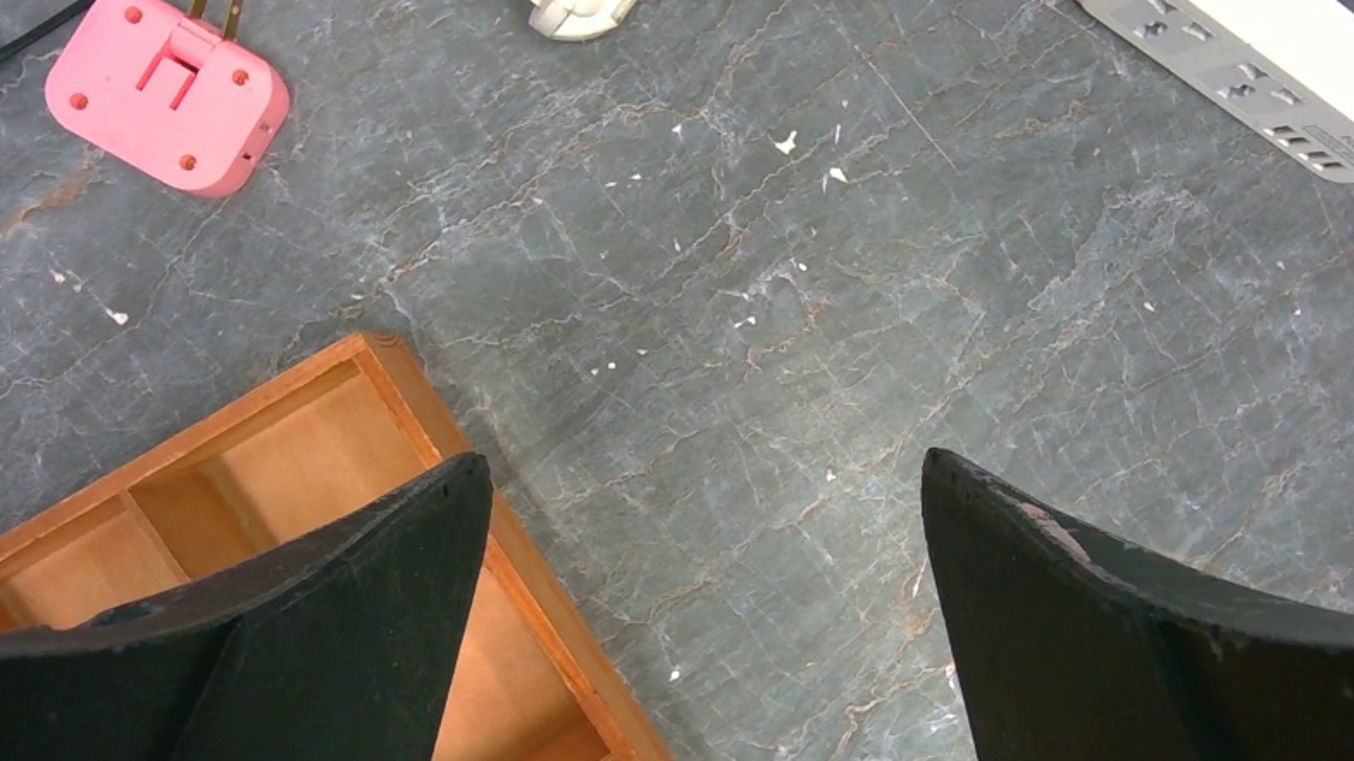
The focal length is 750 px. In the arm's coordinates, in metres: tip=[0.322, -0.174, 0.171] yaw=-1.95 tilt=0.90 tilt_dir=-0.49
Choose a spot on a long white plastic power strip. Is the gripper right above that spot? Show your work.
Long white plastic power strip: pixel (1230, 18)
Going straight down, the gripper lands at: (655, 422)
Gap right in the picture ≈ 0.220 m
Gap up in the picture ≈ 0.154 m
Picture right, in the arm's axes = (cos(yaw), sin(yaw)) = (cos(-1.95), sin(-1.95)) = (-0.370, -0.929)
Picture up, in the arm's axes = (-sin(yaw), cos(yaw)) = (0.929, -0.370)
Move = gap right × picture right + gap up × picture up = 0.220 × (-0.370, -0.929) + 0.154 × (0.929, -0.370) = (0.062, -0.261) m
New position = tip + move = (0.322, -0.174) + (0.062, -0.261) = (0.384, -0.435) m
Length of the move = √(0.062² + (-0.261)²) = 0.268 m
Lined up (within 0.02 m)? 0.268 ≥ 0.02, so no
